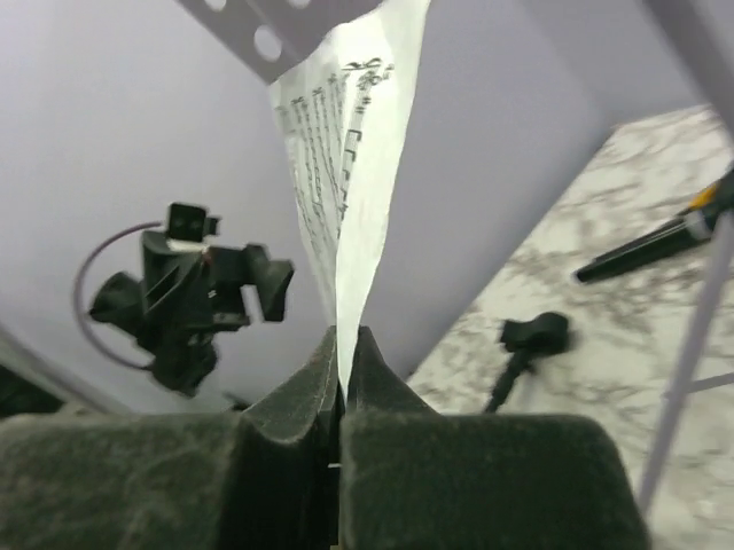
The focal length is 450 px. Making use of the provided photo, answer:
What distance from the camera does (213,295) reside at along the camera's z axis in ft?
1.420

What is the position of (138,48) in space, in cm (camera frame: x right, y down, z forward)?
(-35.8, -35.4, 68.5)

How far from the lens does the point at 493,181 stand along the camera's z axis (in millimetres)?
898

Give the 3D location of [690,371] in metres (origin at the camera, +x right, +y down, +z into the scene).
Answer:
(0.325, 0.095, 0.450)

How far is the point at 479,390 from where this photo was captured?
66.7 centimetres

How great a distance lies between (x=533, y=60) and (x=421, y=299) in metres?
0.519

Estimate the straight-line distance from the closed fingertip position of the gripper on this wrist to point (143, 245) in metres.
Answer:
0.332

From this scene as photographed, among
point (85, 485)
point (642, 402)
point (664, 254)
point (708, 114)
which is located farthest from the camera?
point (708, 114)

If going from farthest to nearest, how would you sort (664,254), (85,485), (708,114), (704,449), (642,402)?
(708,114) → (664,254) → (642,402) → (704,449) → (85,485)

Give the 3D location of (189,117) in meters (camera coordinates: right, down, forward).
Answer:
(-0.292, -0.260, 0.722)

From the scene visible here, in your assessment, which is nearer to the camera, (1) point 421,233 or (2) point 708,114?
(2) point 708,114

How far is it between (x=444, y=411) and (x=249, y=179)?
499 mm

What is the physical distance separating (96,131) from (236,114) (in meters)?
0.214

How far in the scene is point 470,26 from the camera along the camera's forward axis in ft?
2.707

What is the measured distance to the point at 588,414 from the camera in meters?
0.505

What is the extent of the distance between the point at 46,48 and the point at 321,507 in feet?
2.764

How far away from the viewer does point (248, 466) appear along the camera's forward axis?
4.1 cm

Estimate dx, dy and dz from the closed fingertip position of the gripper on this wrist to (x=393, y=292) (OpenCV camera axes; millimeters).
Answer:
(52, 9, 735)

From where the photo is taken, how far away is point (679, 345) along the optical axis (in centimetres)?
47.7

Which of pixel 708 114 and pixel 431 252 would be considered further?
pixel 431 252

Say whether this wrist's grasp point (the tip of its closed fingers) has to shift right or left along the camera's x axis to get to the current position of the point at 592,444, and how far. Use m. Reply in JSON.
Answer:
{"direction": "right", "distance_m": 0.022}

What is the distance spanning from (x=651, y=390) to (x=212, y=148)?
2.309 feet

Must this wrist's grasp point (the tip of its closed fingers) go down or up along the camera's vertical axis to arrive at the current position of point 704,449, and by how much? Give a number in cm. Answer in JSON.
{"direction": "down", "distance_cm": 13.4}

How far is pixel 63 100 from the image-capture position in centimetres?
67.1

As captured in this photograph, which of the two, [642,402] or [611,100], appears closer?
[642,402]

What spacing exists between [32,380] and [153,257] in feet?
1.530

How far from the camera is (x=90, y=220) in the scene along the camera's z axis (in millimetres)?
711
